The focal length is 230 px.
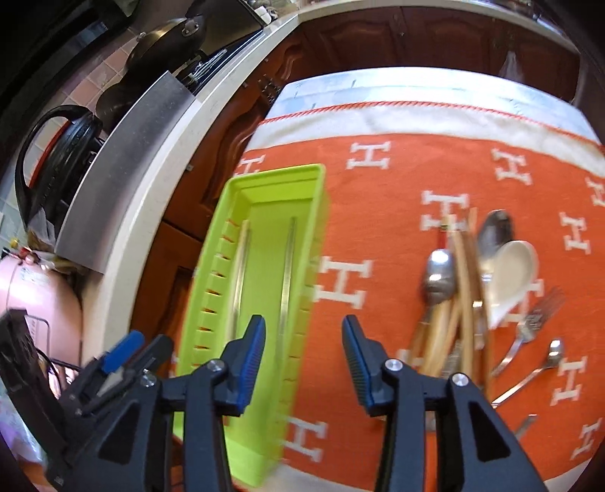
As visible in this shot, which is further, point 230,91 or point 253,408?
point 230,91

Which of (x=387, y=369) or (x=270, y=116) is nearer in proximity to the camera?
(x=387, y=369)

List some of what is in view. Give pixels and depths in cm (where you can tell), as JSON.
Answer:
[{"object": "pink appliance", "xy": [34, 303]}, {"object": "white ceramic spoon", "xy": [511, 276]}, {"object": "tray", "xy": [212, 265], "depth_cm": 23.3}]

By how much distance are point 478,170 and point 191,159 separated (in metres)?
0.39

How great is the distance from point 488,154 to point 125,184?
18.69 inches

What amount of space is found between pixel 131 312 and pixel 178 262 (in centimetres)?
11.6

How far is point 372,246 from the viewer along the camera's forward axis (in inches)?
8.05

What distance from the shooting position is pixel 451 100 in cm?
22.0

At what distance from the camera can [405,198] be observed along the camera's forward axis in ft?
0.67

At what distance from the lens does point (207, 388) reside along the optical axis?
64 mm

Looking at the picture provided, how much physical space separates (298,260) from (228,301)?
9.1 centimetres

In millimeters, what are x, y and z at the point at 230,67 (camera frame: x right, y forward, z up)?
(-150, 337, 398)

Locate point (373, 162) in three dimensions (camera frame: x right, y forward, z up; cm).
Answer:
(7.8, 23.3, 10.9)

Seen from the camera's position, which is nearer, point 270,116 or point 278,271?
point 278,271

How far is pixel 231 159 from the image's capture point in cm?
40.2

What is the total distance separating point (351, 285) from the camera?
201 mm

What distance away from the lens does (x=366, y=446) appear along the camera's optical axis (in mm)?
144

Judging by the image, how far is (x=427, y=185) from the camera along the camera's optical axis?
0.653 feet
